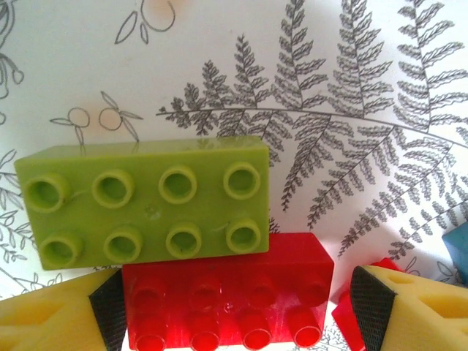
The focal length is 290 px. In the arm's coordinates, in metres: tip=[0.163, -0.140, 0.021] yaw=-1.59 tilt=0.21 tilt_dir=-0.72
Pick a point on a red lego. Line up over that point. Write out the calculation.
Red lego: at (227, 300)
Where the gripper would land: (241, 280)
Gap right in the image ≈ -0.006 m
Gap up in the image ≈ -0.002 m
Image right, in the arm's axes = (cos(yaw), sin(yaw)) = (cos(-1.59), sin(-1.59)) = (-0.019, -1.000)
Image up, in the arm's axes = (-sin(yaw), cos(yaw)) = (1.000, -0.019)
Move = gap right × image right + gap up × image up = -0.006 × (-0.019, -1.000) + (-0.002) × (1.000, -0.019) = (-0.002, 0.006) m
New position = tip + move = (0.163, -0.140) + (-0.002, 0.006) = (0.161, -0.134) m
Distance to move = √((-0.002)² + 0.006²) = 0.006 m
Lined up before moving (within 0.02 m)? 0.006 < 0.02, so yes
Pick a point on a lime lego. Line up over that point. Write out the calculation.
Lime lego: at (147, 201)
Where the gripper would land: (241, 280)
Gap right in the image ≈ -0.027 m
Gap up in the image ≈ 0.031 m
Image right, in the arm's axes = (cos(yaw), sin(yaw)) = (cos(-1.59), sin(-1.59)) = (-0.019, -1.000)
Image up, in the arm's axes = (-sin(yaw), cos(yaw)) = (1.000, -0.019)
Move = gap right × image right + gap up × image up = -0.027 × (-0.019, -1.000) + 0.031 × (1.000, -0.019) = (0.032, 0.026) m
New position = tip + move = (0.163, -0.140) + (0.032, 0.026) = (0.195, -0.114) m
Distance to move = √(0.032² + 0.026²) = 0.041 m
Lined up before moving (within 0.02 m)? 0.041 ≥ 0.02, so no
